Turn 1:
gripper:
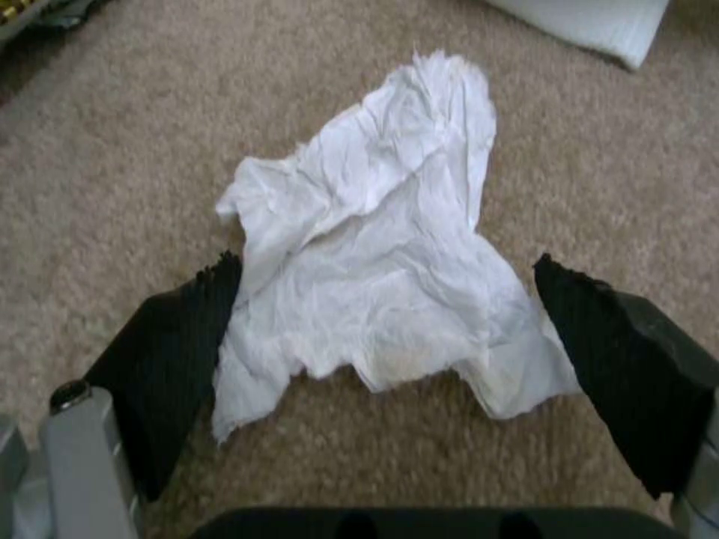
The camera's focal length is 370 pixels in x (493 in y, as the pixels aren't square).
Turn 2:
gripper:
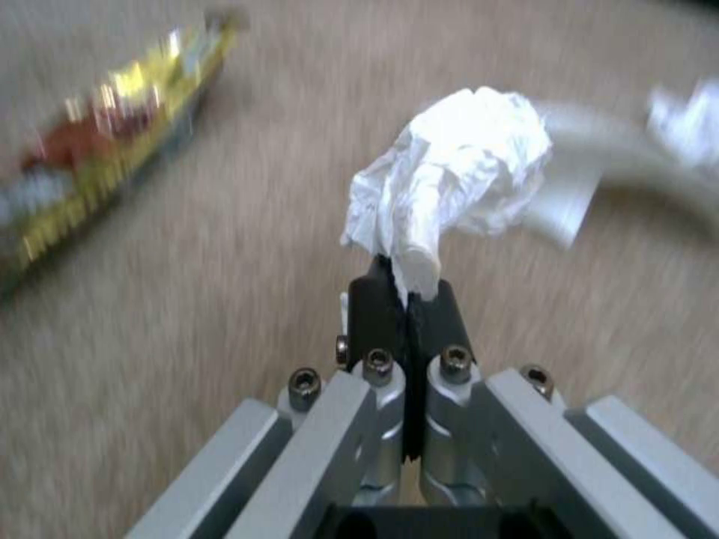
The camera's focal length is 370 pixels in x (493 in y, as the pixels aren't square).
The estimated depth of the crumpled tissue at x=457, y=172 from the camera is 0.123 metres.
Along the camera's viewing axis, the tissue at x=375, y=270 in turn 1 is 0.121 metres out.
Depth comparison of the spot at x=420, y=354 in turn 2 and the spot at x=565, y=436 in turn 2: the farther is the spot at x=420, y=354 in turn 2.
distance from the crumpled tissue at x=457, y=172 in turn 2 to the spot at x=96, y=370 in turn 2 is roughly 0.183 metres
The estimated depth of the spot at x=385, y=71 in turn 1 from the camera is 0.181 metres.
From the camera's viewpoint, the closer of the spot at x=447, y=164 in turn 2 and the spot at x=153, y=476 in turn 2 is the spot at x=447, y=164 in turn 2.
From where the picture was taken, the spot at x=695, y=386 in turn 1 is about 0.068 metres away.
